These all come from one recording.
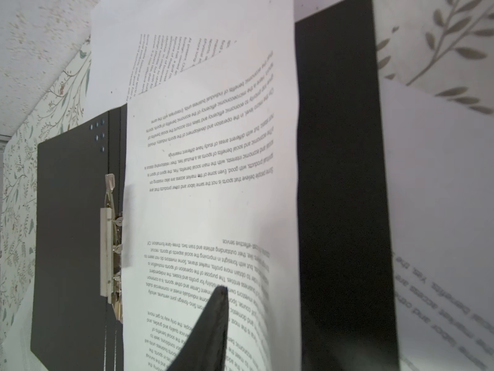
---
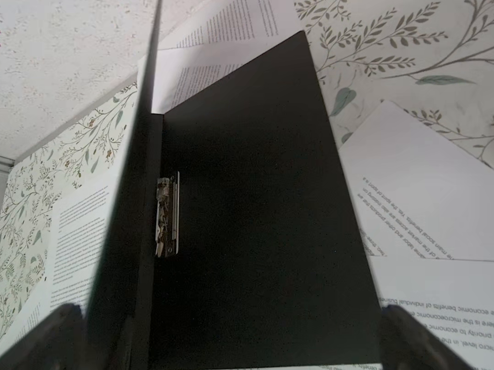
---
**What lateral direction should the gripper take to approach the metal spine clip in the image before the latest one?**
left

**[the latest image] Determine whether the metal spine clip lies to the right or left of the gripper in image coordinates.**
left

